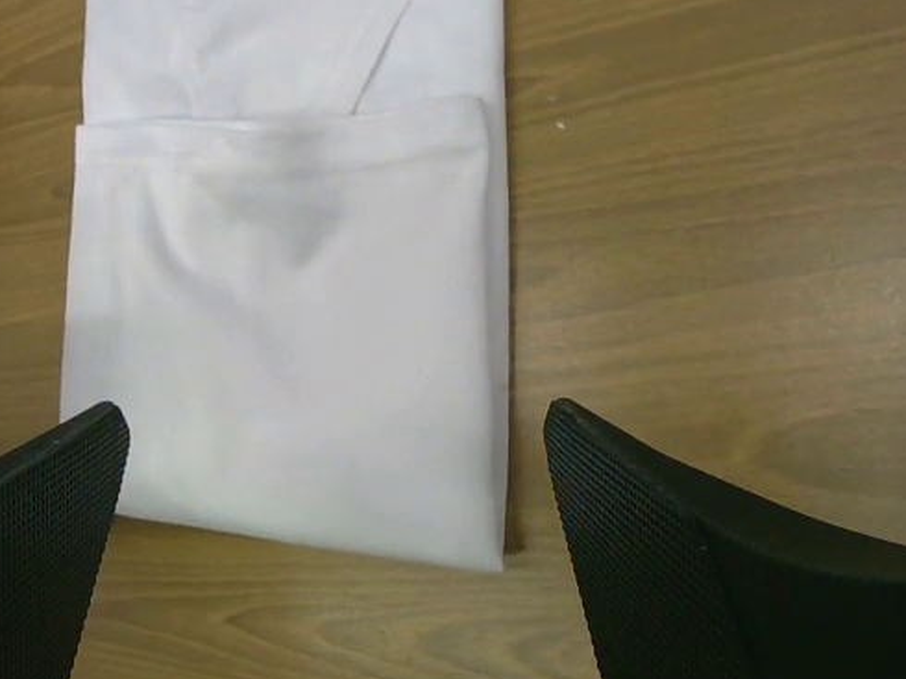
Q: Is the gripper's aim off the white cloth at (287, 274) by no more than 5cm?
A: No.
Q: Going 6.3cm along the direction the fingers point: short of the white cloth at (287, 274) still?
A: Yes.
